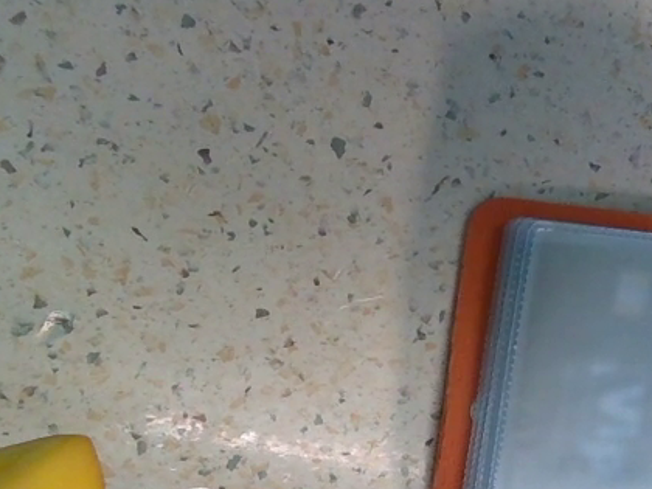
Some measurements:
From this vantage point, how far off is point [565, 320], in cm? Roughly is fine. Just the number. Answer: 13
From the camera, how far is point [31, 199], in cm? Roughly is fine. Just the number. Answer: 12
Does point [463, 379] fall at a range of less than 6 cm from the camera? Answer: No.
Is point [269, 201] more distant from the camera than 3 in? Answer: Yes.
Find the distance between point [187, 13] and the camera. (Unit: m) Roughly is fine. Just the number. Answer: 0.12
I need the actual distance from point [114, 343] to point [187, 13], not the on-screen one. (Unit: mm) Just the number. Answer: 69
